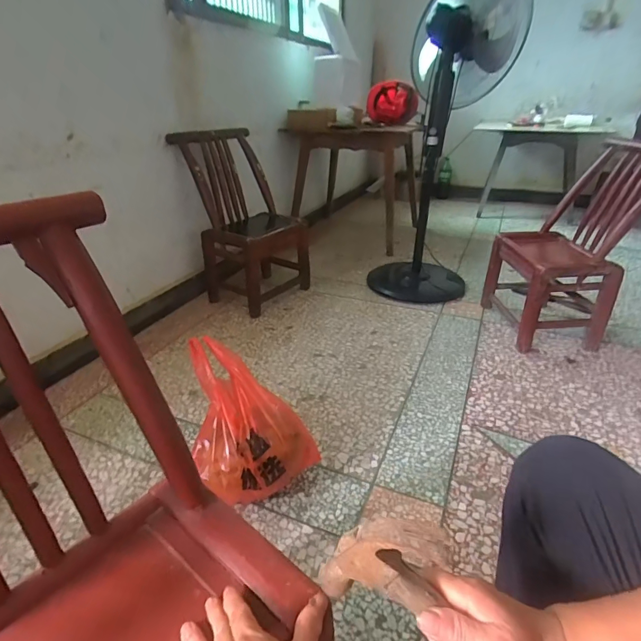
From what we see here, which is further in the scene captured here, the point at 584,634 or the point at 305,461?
the point at 305,461

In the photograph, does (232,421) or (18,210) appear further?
(232,421)

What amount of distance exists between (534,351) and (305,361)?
2.468ft

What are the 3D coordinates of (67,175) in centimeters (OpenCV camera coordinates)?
(-68.4, -39.1, 110.1)

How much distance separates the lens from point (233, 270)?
1.661m

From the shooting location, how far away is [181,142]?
1.387m

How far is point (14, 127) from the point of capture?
95.7cm

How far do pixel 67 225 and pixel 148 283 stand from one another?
105.9 centimetres

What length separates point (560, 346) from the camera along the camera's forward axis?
137.2 cm

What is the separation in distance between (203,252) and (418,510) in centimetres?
116.3

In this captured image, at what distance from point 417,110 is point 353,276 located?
2.644 feet

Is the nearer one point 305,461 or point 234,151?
point 305,461

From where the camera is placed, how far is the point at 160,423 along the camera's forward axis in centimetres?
45.7

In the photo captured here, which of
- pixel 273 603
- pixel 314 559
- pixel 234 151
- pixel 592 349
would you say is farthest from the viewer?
pixel 234 151

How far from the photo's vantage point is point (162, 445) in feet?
1.499

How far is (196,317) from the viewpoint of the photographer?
1.525m

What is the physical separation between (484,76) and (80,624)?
1675mm

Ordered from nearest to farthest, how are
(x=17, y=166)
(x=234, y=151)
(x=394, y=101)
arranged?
1. (x=17, y=166)
2. (x=234, y=151)
3. (x=394, y=101)

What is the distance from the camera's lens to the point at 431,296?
5.434ft

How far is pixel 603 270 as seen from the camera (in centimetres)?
121.3

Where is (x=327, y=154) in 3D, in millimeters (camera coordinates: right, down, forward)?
(31, -790, 1940)

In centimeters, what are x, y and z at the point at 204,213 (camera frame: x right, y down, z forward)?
(-42.4, -38.9, 148.7)

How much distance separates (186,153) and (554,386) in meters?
1.386
